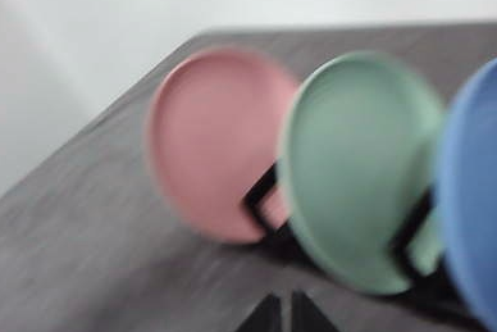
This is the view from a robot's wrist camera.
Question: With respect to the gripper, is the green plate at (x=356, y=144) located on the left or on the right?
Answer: right

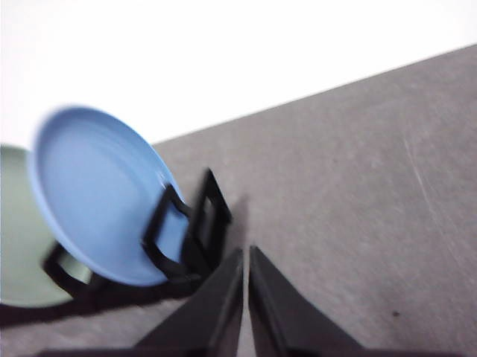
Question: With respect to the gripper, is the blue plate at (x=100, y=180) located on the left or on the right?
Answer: left

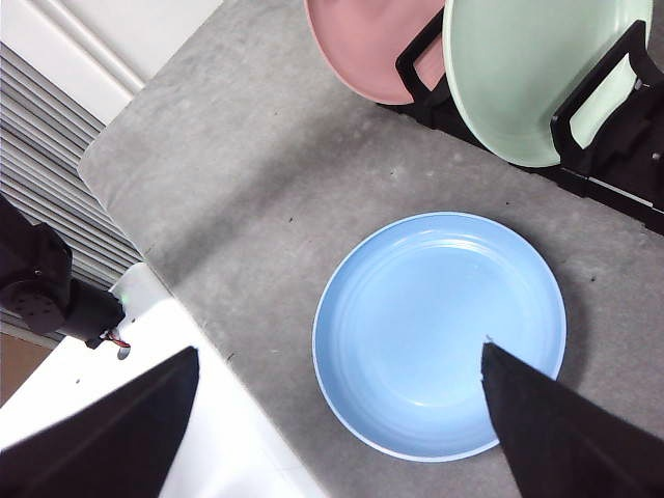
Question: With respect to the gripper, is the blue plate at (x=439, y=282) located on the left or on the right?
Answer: right

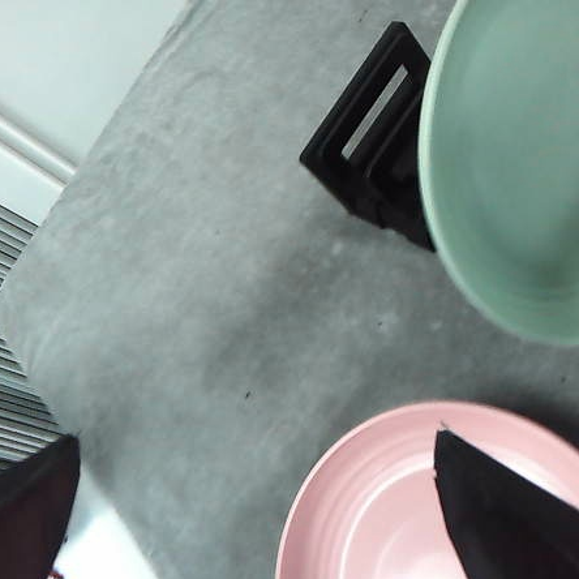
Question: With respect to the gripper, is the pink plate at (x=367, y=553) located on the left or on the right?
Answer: right

